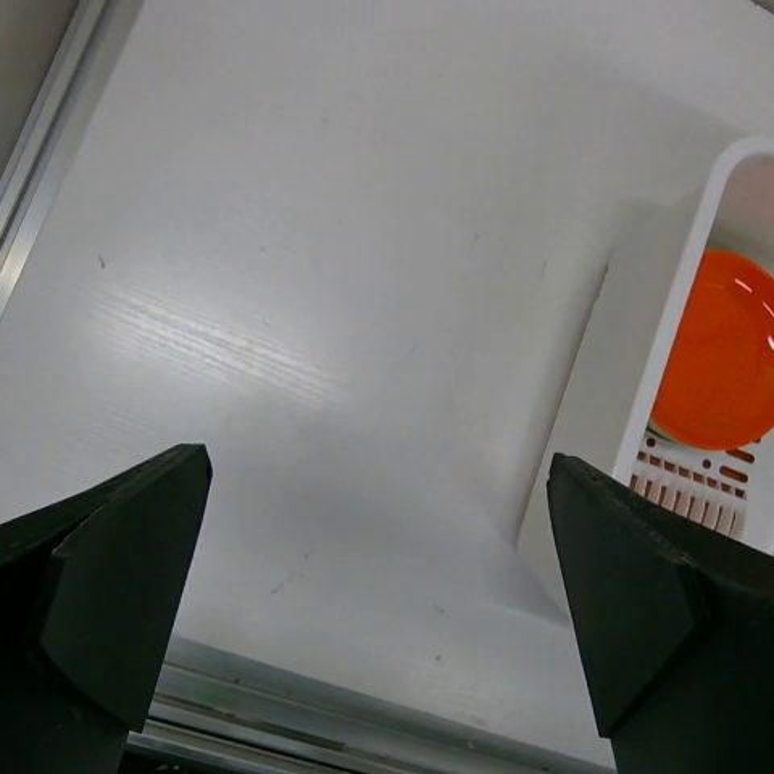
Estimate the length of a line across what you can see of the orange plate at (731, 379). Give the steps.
Actual size ≈ 14.3 cm
Opposite edges: (708, 449), (766, 273)
Size in pixels = √((766 − 708)² + (449 − 273)²) = 185 px
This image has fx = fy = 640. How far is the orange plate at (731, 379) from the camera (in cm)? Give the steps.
Depth = focal length × actual size ÷ size in pixels = 640 × 14.3 ÷ 185 = 49.5 cm
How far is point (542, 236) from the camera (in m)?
0.535
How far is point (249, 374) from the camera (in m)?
0.486
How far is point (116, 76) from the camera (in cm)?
46.9
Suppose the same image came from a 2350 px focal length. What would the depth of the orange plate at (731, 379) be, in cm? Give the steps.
Depth = focal length × actual size ÷ size in pixels = 2350 × 14.3 ÷ 185 = 181.6 cm
